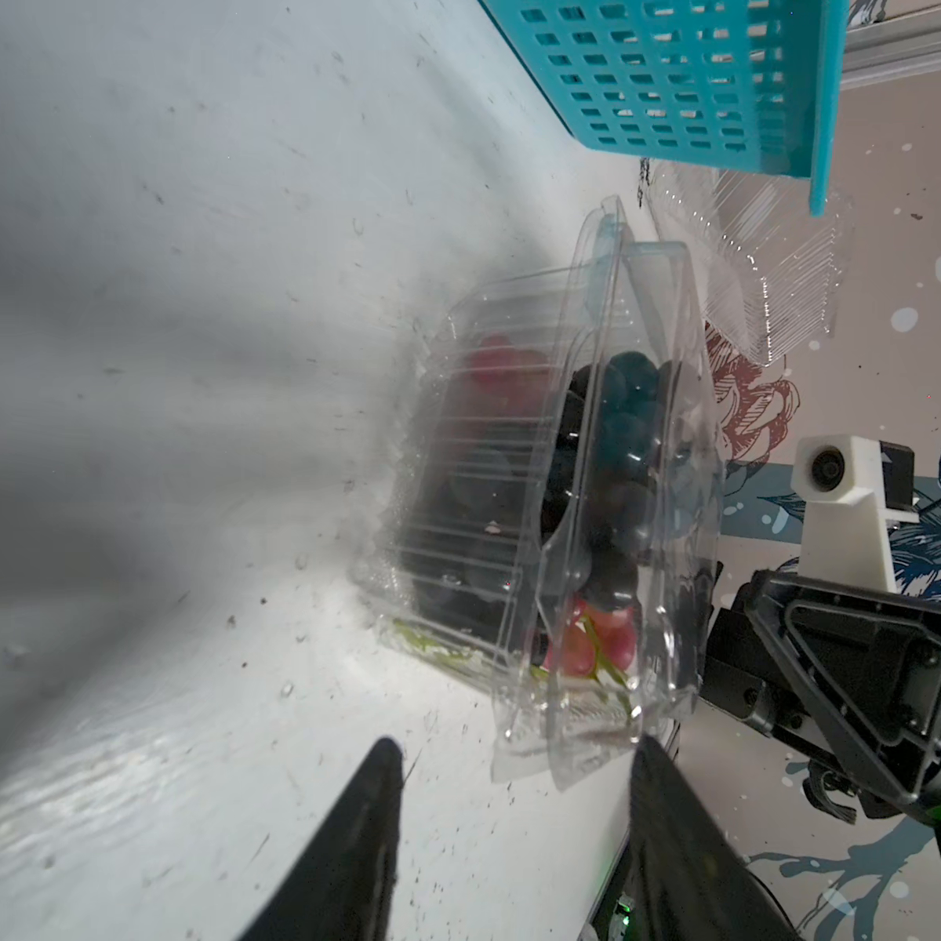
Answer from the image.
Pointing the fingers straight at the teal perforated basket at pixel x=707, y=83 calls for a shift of six centimetres to the right and eleven centimetres up.
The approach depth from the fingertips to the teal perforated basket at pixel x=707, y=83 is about fifteen centimetres.
